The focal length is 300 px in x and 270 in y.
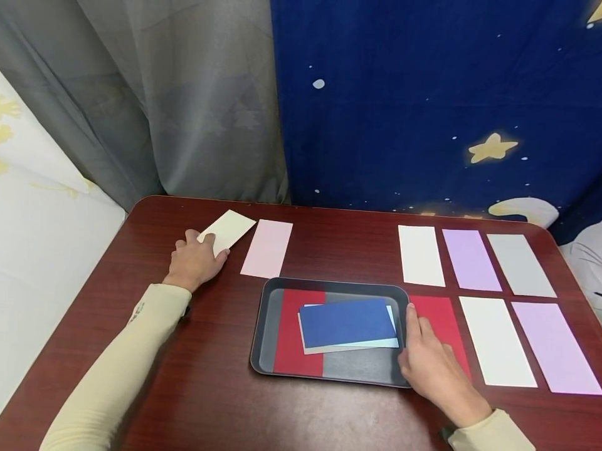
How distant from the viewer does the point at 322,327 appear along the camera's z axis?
0.538 meters

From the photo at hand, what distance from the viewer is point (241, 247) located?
64.3 centimetres

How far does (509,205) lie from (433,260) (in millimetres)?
228

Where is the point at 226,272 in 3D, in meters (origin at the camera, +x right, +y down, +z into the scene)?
(-0.154, 0.108, 0.605)

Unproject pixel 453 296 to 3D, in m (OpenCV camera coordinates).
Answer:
(0.296, 0.153, 0.586)

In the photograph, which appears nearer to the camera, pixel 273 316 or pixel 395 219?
pixel 273 316

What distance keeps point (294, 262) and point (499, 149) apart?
0.452 metres

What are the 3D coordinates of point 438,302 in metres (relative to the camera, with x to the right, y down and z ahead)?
(0.262, 0.163, 0.575)

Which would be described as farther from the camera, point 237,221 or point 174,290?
point 237,221

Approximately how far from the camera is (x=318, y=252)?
2.107ft

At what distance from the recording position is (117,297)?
21.94 inches

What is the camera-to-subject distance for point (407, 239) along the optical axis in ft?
2.189

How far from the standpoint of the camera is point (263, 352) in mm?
507

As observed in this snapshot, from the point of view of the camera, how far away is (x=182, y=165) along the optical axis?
2.152ft

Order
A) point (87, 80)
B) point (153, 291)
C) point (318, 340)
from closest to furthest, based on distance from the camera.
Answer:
point (153, 291)
point (318, 340)
point (87, 80)

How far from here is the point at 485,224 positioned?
2.280 ft

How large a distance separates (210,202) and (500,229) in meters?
0.685

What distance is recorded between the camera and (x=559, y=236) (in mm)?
676

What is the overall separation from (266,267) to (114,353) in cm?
30.2

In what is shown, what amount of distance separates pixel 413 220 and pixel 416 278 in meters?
0.173

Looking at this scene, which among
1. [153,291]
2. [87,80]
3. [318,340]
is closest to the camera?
[153,291]

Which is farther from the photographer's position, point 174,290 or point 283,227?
point 283,227

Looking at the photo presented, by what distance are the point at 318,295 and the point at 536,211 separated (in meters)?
0.524
